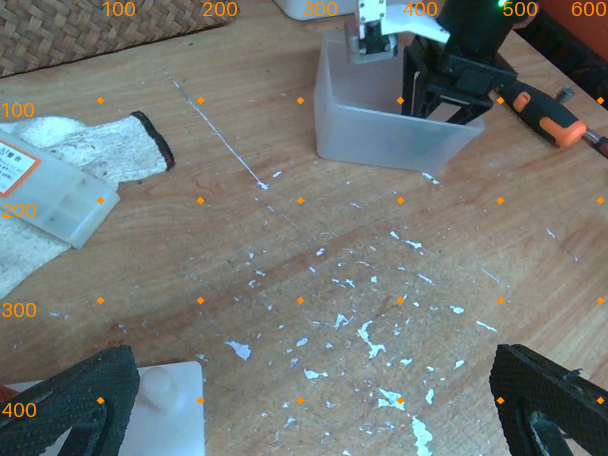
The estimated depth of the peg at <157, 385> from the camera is 7.4 inches.
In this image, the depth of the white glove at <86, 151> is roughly 11.4 inches.
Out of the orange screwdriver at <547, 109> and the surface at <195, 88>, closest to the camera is the surface at <195, 88>.
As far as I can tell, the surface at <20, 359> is 8.7 inches from the camera.
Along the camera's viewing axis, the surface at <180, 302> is 10.2 inches out.
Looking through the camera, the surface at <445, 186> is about 15.0 inches away.
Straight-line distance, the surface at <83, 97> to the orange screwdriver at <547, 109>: 20.1 inches.
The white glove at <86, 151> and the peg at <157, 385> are 7.9 inches apart.
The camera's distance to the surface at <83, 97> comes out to 13.1 inches.
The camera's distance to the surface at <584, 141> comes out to 19.1 inches.
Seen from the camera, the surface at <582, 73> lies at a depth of 23.3 inches.
